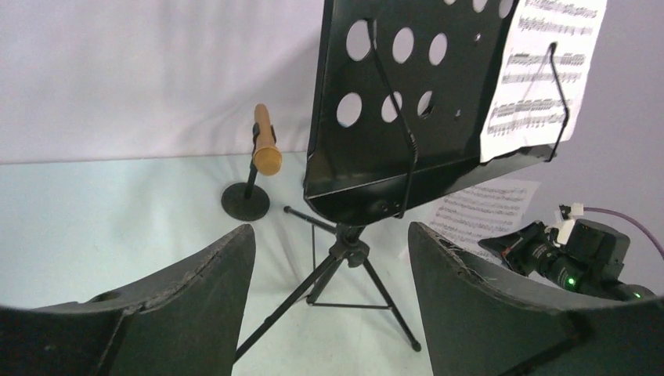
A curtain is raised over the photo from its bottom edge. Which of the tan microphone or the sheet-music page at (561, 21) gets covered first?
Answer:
The tan microphone
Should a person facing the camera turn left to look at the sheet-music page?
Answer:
Yes
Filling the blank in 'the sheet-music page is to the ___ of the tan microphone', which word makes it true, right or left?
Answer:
Right
